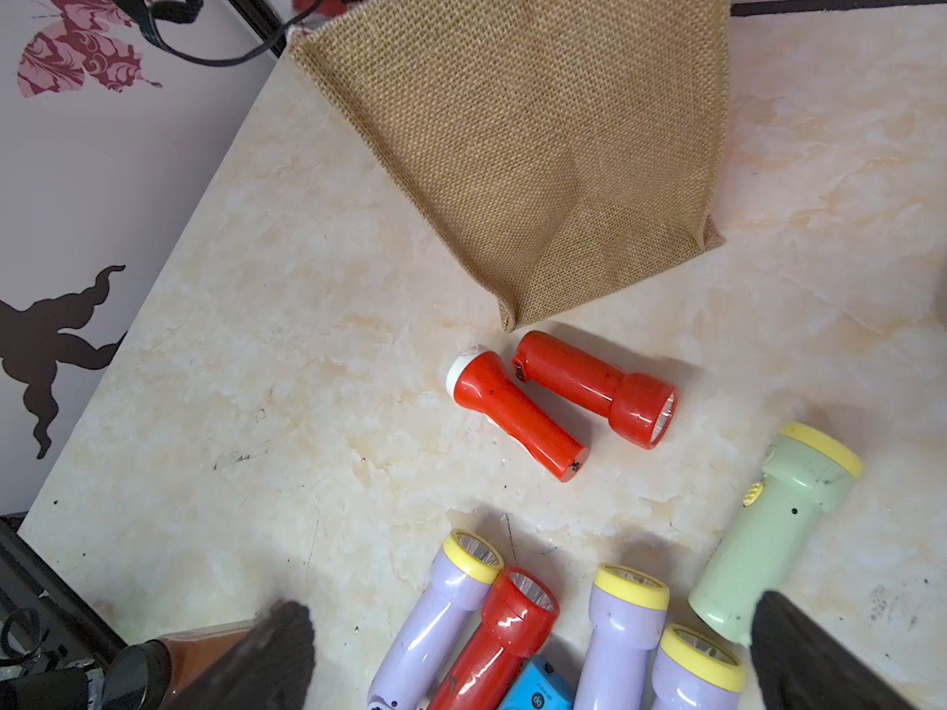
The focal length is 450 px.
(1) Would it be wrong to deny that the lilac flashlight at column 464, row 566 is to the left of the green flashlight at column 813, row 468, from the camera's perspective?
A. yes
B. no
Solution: A
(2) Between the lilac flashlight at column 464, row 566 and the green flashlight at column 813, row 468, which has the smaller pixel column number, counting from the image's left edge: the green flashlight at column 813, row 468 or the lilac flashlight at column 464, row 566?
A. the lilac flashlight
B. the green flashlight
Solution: A
